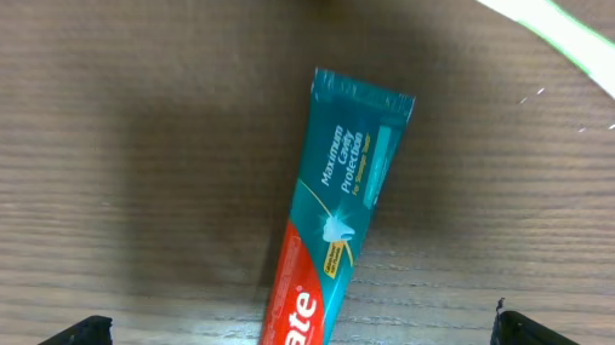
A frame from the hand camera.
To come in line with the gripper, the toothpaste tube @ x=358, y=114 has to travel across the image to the left.
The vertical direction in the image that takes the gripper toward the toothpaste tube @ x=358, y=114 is up.
